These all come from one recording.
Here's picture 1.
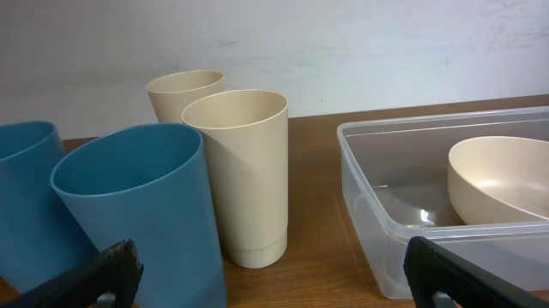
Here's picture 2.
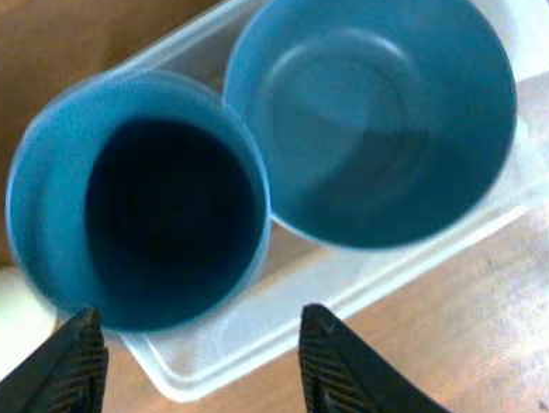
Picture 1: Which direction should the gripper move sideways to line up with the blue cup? left
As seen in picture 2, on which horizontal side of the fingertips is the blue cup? right
